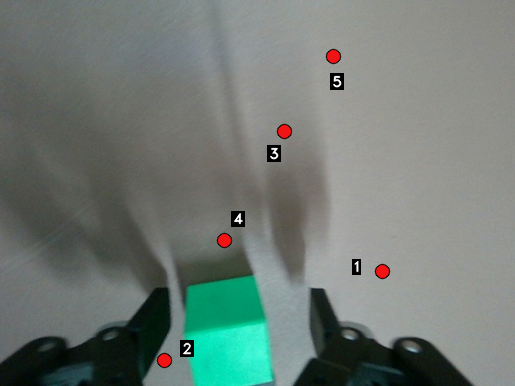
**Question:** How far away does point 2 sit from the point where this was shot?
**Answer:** Around 16.7 cm.

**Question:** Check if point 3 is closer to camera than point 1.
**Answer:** Yes.

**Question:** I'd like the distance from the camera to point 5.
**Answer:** Around 13.5 cm.

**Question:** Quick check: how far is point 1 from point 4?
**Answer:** Around 8.9 cm.

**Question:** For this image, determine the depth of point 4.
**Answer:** Around 15.3 cm.

